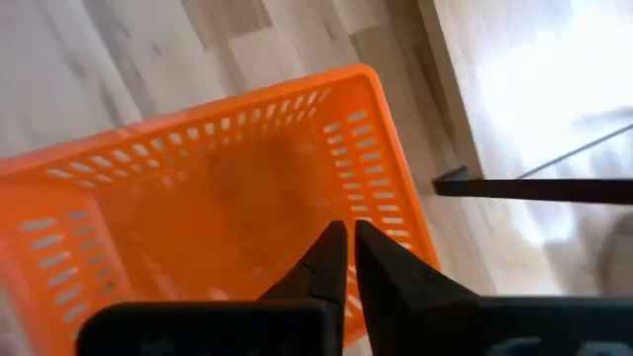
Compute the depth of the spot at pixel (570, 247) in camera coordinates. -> Approximately 27.0 cm.
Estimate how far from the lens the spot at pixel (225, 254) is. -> Depth: 17.5 cm.
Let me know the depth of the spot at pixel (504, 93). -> About 19.2 cm.
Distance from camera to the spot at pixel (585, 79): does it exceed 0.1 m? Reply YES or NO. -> YES
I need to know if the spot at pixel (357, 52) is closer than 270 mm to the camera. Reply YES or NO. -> YES
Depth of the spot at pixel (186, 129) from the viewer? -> About 12.1 cm from the camera.
